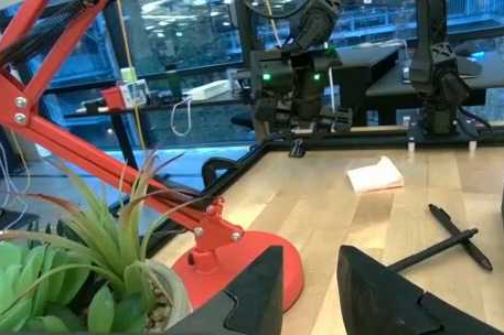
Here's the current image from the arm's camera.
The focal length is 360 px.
tool tip to the red desk lamp: 304 mm
tool tip to the black pen at pixel (440, 214): 404 mm
